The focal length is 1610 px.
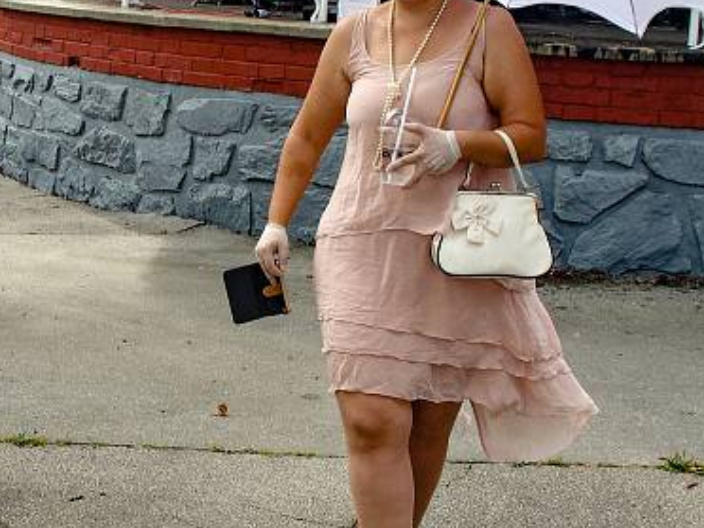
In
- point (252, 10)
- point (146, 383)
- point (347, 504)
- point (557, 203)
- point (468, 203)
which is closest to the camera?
point (468, 203)

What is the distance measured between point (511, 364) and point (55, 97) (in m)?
6.45

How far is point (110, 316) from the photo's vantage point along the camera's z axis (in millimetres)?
7208

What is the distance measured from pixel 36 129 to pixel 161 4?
1165mm

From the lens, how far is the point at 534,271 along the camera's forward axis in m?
3.68

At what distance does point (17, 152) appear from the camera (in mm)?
10296

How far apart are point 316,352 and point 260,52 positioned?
242 centimetres

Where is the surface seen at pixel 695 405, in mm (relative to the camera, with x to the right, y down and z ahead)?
(1301, 536, 6145)

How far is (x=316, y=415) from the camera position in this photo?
5.95 metres

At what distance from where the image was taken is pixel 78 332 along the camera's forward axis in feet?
22.8

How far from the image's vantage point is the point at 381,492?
381 cm

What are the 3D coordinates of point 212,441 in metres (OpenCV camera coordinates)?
(-0.48, 0.61, 5.57)

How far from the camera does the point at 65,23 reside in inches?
383

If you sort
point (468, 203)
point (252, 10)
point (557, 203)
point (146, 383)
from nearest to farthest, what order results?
point (468, 203), point (146, 383), point (557, 203), point (252, 10)

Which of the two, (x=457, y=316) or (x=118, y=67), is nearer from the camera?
(x=457, y=316)

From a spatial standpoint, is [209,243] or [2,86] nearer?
[209,243]

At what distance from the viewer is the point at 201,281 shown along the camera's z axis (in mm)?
7902

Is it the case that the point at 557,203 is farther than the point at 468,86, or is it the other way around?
the point at 557,203

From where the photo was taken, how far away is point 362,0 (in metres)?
8.55

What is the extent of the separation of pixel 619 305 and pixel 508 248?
4143 mm

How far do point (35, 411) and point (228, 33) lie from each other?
3434 mm

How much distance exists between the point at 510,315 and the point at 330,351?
0.44 m

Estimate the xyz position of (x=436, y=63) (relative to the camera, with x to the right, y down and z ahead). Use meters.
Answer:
(0.20, -0.48, 3.82)
